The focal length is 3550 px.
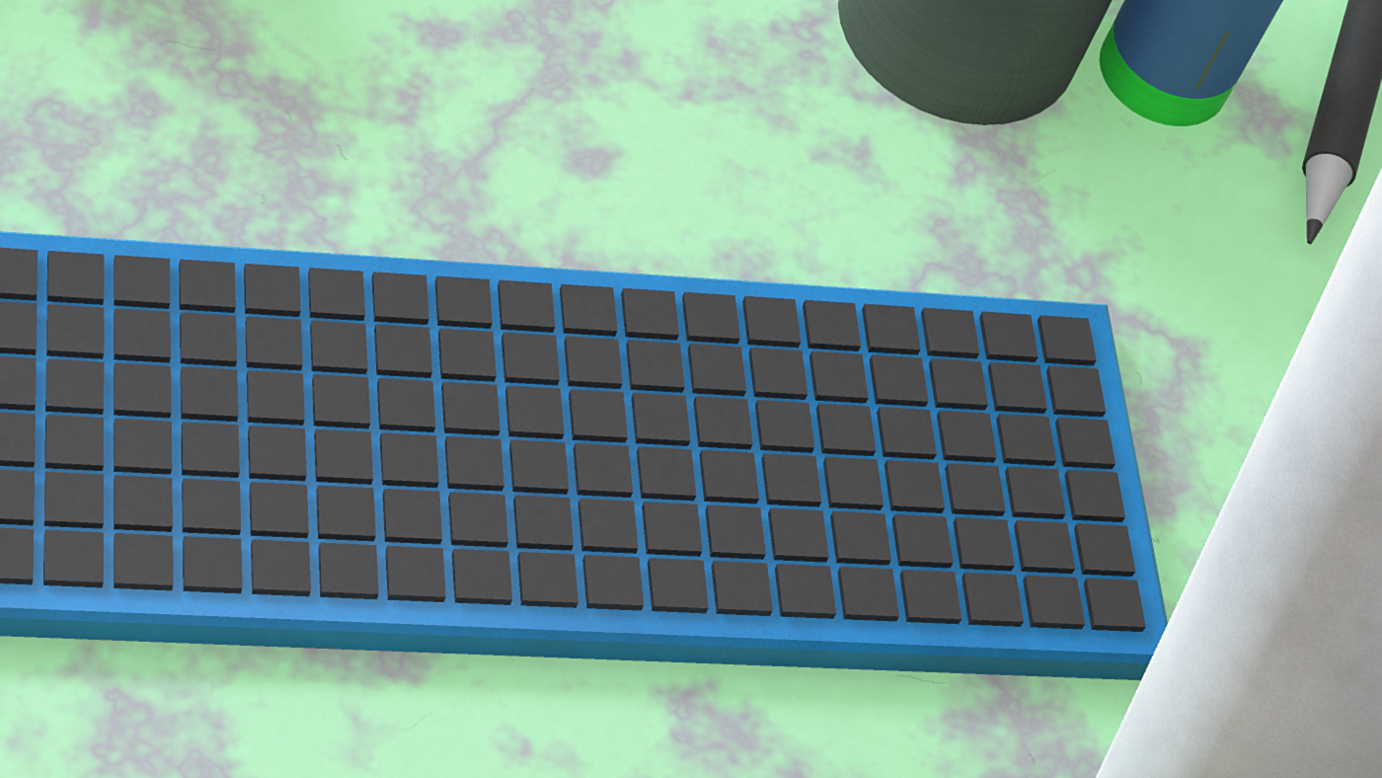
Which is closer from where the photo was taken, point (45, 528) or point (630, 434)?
point (45, 528)

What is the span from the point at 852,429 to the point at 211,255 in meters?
0.197

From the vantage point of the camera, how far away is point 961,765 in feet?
3.356

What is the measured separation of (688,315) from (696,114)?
0.311 feet

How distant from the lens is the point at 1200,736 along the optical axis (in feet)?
2.386

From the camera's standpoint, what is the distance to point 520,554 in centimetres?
100.8

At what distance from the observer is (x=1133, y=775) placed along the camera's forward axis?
760 millimetres

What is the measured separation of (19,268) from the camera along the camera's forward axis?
1022 mm

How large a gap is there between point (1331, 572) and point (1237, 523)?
3.1 cm

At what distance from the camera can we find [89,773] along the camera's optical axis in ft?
3.138

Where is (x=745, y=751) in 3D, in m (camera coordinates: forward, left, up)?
(1.009, -0.016, -0.103)

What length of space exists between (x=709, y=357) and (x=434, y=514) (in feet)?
0.345

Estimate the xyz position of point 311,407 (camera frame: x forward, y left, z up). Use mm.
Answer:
(1023, 109, -5)

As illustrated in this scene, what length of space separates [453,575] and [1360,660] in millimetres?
376

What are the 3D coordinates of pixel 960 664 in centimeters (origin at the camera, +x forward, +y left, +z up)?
(103.4, -7.9, -8.0)

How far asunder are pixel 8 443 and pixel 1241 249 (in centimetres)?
41.2

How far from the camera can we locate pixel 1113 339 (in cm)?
112.6

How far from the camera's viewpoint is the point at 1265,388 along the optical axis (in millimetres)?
1129

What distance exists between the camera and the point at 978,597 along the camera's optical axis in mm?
1036
